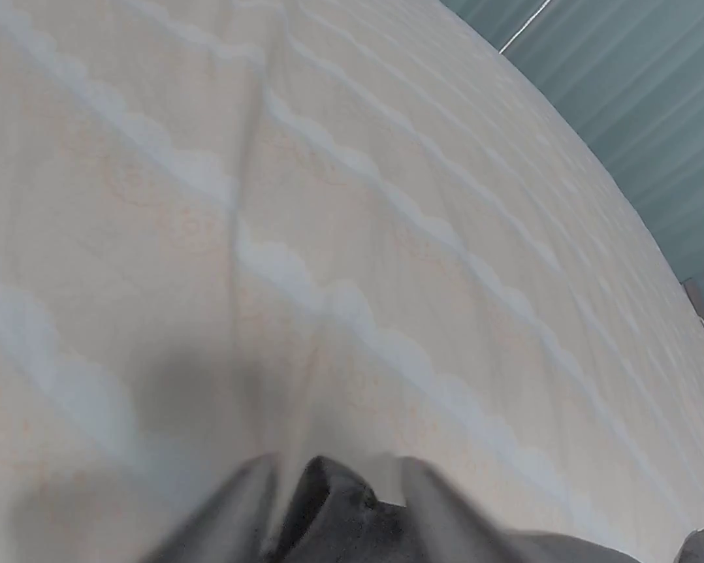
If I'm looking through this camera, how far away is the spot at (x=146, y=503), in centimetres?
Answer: 6.1
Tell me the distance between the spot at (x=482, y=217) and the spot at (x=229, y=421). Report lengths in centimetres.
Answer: 19.0
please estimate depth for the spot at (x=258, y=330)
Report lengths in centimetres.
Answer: 9.8
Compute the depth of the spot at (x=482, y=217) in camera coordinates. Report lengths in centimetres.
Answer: 21.0
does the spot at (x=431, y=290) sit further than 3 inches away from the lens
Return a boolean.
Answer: True
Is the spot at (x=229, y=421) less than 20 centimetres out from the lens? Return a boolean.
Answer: True
